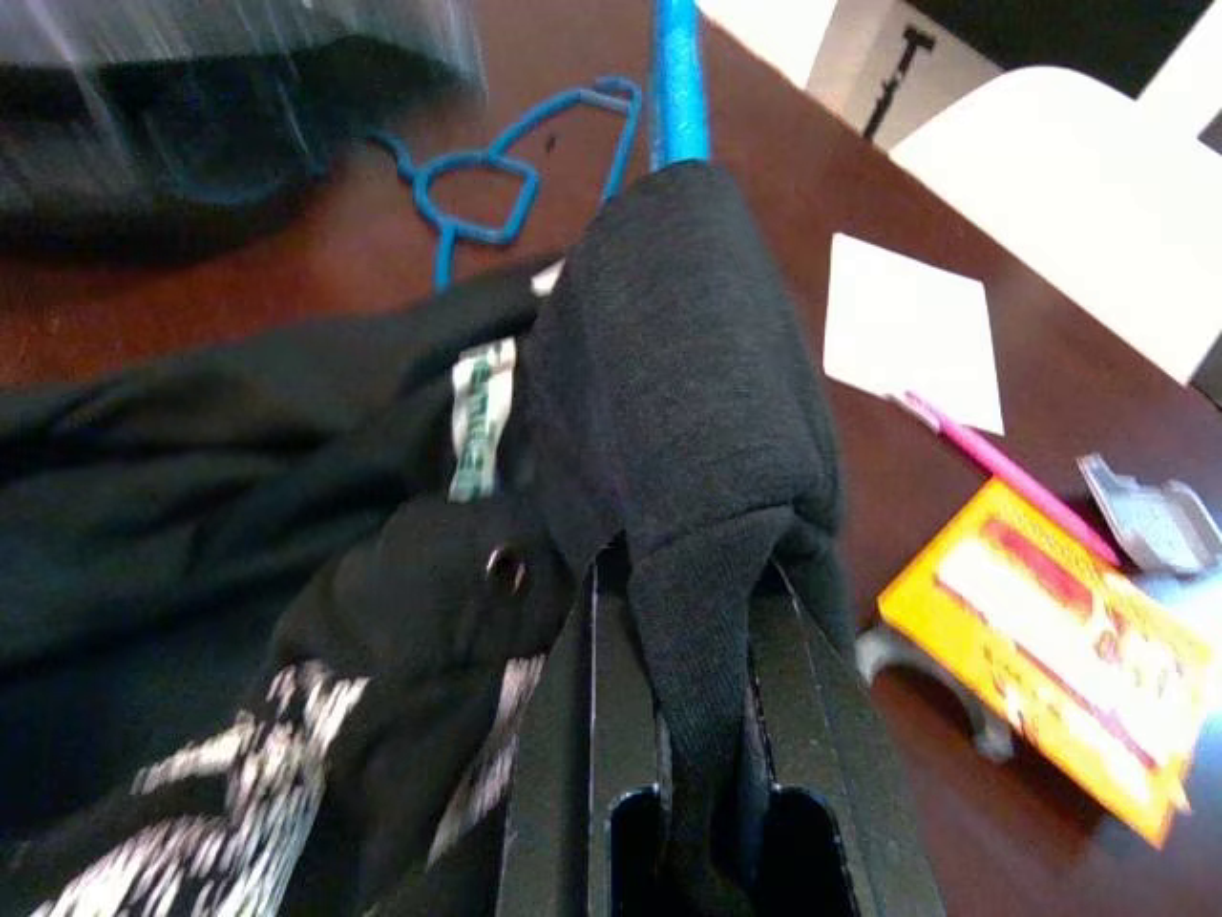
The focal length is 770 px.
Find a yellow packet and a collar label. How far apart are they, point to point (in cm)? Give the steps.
Yellow packet: pixel (1058, 650), depth ≈ 27.9 cm
Collar label: pixel (472, 419), depth ≈ 26.1 cm
Difference in the image plane ≈ 22.5 cm
Depth difference = 27.9 - 26.1 = 1.8 cm
Distance = sqrt(difference in the image plane^2 + depth difference^2) = sqrt(22.5^2 + 1.8^2) = 22.6 cm
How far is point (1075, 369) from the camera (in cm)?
43.6
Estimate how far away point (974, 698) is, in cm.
26.4
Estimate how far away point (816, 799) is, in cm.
6.4
